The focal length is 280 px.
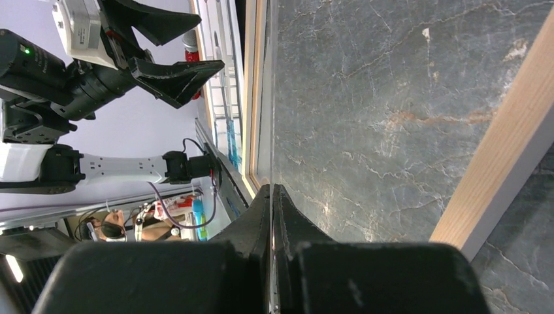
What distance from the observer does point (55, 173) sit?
54.8 cm

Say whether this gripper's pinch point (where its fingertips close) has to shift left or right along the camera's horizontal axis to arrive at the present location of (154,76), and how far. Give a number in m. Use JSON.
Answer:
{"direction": "left", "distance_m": 0.133}

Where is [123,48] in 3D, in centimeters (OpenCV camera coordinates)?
(-18.1, -13.1, 33.4)

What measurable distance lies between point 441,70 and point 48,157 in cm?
66.4

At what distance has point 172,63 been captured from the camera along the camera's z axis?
947mm

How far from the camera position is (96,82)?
0.335 m

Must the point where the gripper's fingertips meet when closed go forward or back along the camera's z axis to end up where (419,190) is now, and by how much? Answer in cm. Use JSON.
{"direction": "forward", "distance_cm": 2.9}

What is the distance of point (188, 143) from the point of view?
1.099 metres

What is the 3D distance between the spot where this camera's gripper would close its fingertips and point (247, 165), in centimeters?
33.5

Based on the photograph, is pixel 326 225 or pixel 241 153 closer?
pixel 326 225

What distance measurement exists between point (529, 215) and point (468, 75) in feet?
0.233

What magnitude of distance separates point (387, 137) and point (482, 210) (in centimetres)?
7.4

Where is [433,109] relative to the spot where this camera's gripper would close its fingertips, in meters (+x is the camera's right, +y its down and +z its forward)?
(0.092, -0.045, 0.011)

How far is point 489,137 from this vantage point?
133mm

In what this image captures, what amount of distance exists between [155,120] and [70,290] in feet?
3.544

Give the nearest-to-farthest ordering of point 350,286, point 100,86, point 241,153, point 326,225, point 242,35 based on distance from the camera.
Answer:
point 350,286 → point 326,225 → point 100,86 → point 242,35 → point 241,153

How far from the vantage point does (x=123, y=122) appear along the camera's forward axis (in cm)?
97.3

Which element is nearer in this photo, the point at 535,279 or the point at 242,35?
the point at 535,279

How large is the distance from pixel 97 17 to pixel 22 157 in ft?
0.963

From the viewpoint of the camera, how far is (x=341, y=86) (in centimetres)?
23.5

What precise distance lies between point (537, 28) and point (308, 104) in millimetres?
190

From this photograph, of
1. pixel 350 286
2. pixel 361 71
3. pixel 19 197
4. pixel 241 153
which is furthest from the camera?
pixel 19 197

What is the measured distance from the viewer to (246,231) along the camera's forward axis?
85 millimetres

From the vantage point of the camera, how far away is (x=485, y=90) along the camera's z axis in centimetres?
13.4

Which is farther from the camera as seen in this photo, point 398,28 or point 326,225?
point 326,225

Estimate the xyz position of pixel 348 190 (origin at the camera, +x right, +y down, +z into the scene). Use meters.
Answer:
(0.064, 0.028, 0.247)

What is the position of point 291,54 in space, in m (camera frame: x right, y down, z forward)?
(0.017, -0.112, 0.306)
